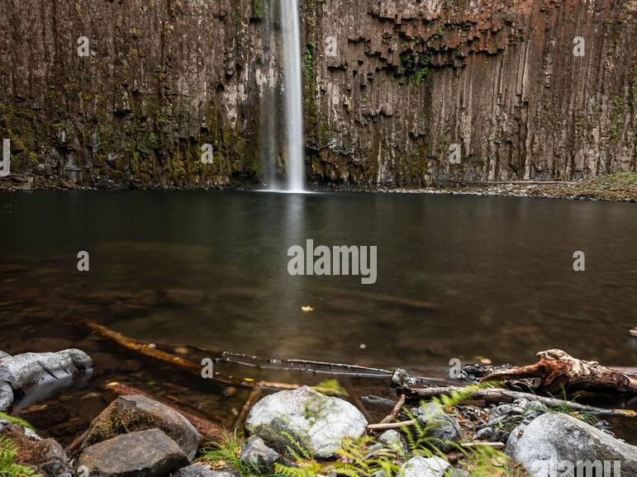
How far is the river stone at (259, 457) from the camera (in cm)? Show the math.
Opposite edges: (243, 444), (274, 470)
Physical size ≈ 23.5 cm
Apparent size = √((274 − 243)² + (470 − 444)²) = 40 px
Focal length ≈ 500 px
Distance = focal length × physical size / apparent size = 500 × 23.5 / 40 = 293.8 cm
